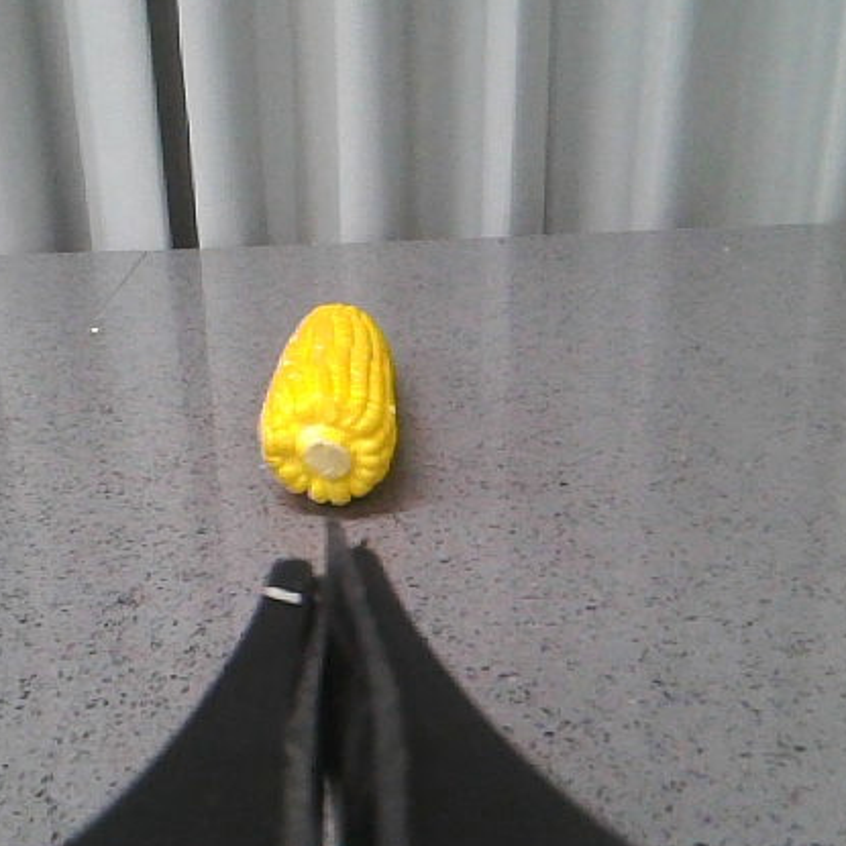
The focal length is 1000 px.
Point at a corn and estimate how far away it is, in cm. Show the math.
Location: (333, 404)
Edges: (263, 405), (396, 405)
Size in pixels = 396 − 263 = 133 px
True size ≈ 4.9 cm
Depth = focal length × true size ÷ size in pixels = 1000 × 4.9 ÷ 133 = 36.8 cm
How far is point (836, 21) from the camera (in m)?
0.720
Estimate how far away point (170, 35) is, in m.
0.746
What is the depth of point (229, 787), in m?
0.070
